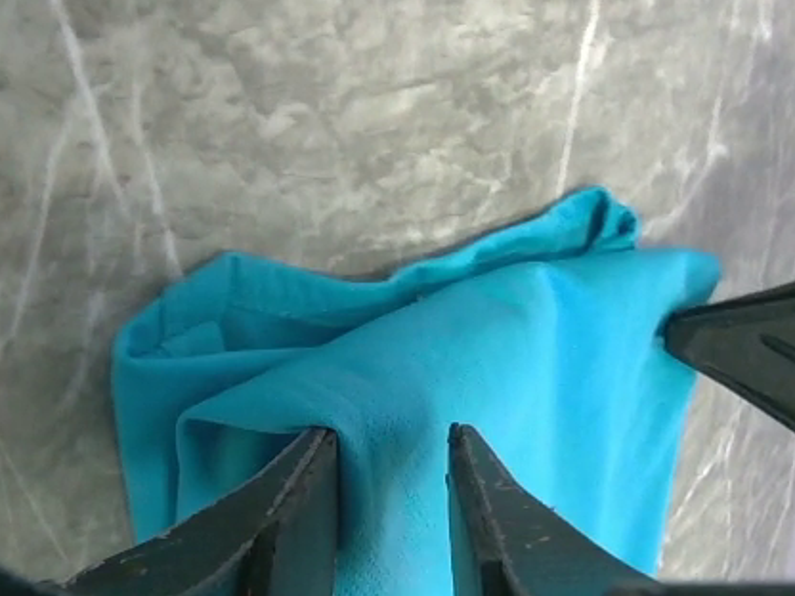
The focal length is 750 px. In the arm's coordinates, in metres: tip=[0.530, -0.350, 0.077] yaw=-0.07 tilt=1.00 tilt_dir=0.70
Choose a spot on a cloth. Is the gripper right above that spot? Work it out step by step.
Cloth: at (518, 335)
Going straight down, the gripper lands at: (358, 424)
Error right in the image ≈ 0.070 m
Error up in the image ≈ 0.006 m
Image right, in the arm's axes = (cos(yaw), sin(yaw)) = (cos(-0.07), sin(-0.07)) = (0.998, -0.070)
Image up, in the arm's axes = (-sin(yaw), cos(yaw)) = (0.070, 0.998)
Move = error right · image right + error up · image up = 0.070 · (0.998, -0.070) + 0.006 · (0.070, 0.998) = (0.070, 0.001) m
Target = tip + move = (0.530, -0.350) + (0.070, 0.001) = (0.600, -0.349) m
Distance to move = √(0.070² + 0.001²) = 0.070 m
Lined up (within 0.02 m)? 0.070 ≥ 0.02, so no
